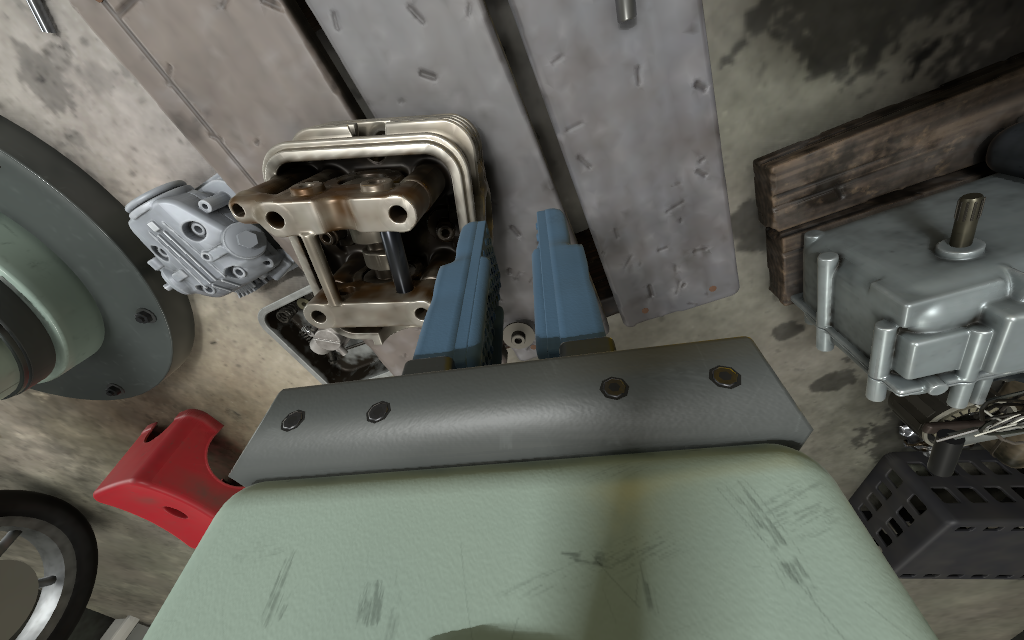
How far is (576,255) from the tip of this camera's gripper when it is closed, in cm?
4.5

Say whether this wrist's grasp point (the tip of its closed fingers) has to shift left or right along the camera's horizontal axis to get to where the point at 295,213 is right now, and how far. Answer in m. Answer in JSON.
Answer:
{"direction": "left", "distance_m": 0.101}

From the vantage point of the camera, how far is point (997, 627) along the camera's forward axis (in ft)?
3.71

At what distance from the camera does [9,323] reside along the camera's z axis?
0.42 m

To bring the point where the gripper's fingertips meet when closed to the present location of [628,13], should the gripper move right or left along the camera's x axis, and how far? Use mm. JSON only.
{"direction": "right", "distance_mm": 58}

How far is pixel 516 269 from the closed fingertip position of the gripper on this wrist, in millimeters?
133

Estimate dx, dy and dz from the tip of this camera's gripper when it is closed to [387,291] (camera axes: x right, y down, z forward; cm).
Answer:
(-7.1, 1.5, 4.8)

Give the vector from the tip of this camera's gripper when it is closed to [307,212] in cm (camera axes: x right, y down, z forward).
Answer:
(-9.5, -1.8, 1.2)

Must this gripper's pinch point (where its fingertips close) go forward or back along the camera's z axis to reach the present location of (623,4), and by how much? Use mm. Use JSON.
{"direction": "forward", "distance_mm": 33}

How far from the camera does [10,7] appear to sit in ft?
1.17

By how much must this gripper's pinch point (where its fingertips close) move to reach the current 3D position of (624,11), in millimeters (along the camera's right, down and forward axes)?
(56, -128, 35)

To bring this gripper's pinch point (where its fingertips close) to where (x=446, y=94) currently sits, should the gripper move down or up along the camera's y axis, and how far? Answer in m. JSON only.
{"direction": "up", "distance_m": 0.106}

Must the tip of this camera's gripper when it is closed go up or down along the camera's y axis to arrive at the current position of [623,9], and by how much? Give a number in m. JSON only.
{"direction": "up", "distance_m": 0.129}

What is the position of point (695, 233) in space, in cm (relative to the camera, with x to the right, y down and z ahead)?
(13.3, -6.2, 25.9)

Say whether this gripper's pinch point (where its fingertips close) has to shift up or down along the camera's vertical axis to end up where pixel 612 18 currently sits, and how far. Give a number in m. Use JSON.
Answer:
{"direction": "up", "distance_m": 0.132}

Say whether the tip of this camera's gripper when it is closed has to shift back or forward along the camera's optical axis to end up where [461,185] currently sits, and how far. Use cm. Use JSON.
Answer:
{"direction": "forward", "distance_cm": 3.7}

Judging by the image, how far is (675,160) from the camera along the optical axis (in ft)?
0.76
